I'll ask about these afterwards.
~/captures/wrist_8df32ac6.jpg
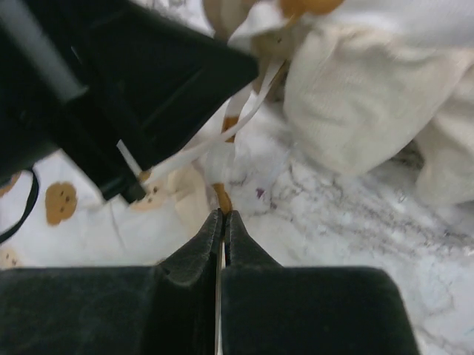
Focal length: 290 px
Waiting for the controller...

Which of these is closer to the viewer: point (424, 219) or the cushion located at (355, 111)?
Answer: The cushion located at (355, 111).
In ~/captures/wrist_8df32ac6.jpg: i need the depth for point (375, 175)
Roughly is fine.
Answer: That's 237 millimetres.
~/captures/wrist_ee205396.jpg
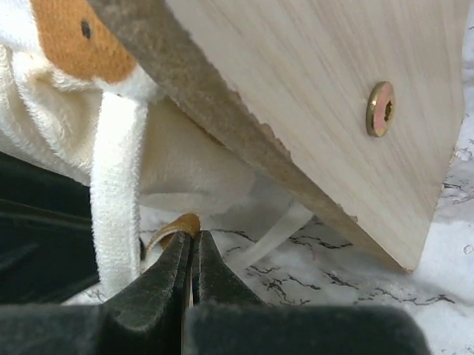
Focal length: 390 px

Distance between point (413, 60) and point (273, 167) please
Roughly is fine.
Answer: It comes to 58 millimetres.
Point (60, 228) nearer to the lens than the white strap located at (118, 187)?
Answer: No
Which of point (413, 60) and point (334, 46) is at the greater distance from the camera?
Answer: Point (413, 60).
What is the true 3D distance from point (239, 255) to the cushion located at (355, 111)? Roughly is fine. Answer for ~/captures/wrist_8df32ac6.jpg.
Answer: I get 105 millimetres.
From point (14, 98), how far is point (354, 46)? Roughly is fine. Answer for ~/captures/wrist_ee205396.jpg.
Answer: approx 80 millimetres
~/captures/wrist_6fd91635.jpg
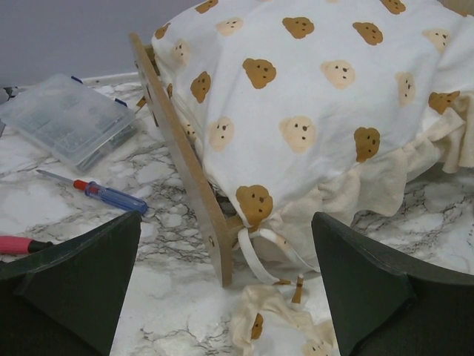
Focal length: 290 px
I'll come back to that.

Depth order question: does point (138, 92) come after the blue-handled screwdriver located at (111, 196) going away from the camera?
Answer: Yes
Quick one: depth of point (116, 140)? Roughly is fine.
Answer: Somewhere near 490 millimetres.
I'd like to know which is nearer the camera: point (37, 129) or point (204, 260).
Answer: Point (204, 260), I think.
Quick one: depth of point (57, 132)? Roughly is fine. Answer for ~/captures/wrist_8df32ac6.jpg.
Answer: Around 92 millimetres.
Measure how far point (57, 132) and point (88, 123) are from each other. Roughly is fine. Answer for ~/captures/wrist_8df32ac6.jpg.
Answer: Close to 11 millimetres.
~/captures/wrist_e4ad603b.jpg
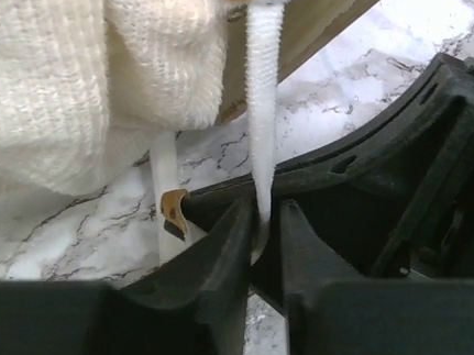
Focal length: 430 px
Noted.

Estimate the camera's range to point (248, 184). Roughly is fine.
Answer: About 157 millimetres.
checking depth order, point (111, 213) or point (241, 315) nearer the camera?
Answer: Point (241, 315).
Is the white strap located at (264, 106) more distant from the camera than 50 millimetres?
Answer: Yes
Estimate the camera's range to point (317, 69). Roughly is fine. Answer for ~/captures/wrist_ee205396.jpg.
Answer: It's roughly 62 millimetres from the lens.
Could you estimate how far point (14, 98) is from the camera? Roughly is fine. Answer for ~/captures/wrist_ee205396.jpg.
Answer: It's about 94 millimetres away.
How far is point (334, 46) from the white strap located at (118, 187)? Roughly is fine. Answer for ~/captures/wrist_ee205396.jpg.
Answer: Close to 53 millimetres.
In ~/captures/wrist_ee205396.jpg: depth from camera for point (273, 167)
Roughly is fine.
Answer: It's about 66 millimetres away.
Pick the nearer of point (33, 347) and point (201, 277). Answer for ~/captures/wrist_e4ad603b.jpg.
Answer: That would be point (33, 347).
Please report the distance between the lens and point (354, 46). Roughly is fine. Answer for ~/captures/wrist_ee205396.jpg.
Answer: Depth: 70 millimetres.
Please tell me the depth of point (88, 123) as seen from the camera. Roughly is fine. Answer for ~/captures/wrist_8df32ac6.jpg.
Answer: It's about 100 millimetres away.
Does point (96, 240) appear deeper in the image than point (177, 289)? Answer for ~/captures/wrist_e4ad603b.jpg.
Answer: Yes
